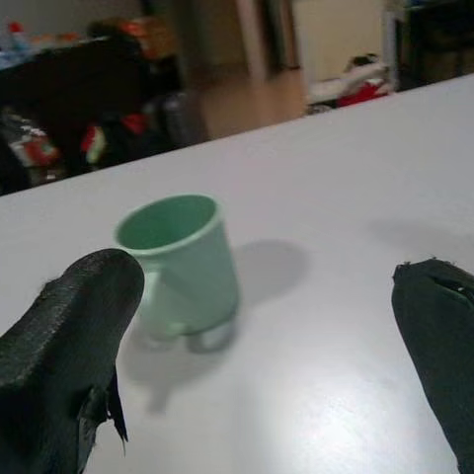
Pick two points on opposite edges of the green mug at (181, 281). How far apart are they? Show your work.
Physical span ≈ 10.7 cm
Endpoints: (161, 200), (195, 333)
Span in the image = sqrt((195 - 161)^2 + (333 - 200)^2) = 137 px
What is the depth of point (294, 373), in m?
0.255
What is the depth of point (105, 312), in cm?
7.9
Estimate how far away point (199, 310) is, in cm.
28.8
